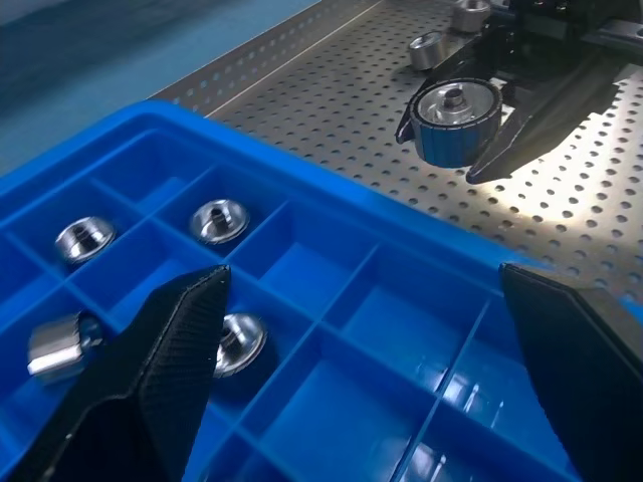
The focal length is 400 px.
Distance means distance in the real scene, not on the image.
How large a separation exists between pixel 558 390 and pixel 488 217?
0.673ft

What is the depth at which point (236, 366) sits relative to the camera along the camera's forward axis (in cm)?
16.5

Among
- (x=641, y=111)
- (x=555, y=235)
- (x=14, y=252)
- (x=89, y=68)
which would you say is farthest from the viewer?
(x=89, y=68)

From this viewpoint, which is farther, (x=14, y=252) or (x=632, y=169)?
(x=632, y=169)

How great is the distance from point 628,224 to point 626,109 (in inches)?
5.61

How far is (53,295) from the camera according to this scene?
0.608 ft

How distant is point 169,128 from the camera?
0.796 feet

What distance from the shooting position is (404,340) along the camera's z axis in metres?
0.190

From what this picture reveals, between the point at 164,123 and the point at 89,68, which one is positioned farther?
the point at 89,68

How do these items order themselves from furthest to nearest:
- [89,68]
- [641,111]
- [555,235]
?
[89,68] > [641,111] > [555,235]

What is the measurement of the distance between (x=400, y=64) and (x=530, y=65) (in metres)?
0.242

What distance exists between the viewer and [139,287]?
0.720 ft

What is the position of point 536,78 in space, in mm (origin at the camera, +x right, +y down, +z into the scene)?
(99, -77, 181)

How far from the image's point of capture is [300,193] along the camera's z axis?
7.97 inches

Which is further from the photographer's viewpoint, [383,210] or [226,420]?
[383,210]

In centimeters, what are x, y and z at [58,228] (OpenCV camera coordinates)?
(-15.2, -1.0, 22.6)

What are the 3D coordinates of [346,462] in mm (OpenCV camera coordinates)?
(10, 89, 161)

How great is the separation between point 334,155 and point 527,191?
5.73 inches

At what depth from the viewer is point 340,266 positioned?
8.58 inches

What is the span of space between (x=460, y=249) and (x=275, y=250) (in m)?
0.099

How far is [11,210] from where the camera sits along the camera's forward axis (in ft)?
0.695

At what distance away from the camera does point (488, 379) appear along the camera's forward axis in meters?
0.174

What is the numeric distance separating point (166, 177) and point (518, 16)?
0.723 feet
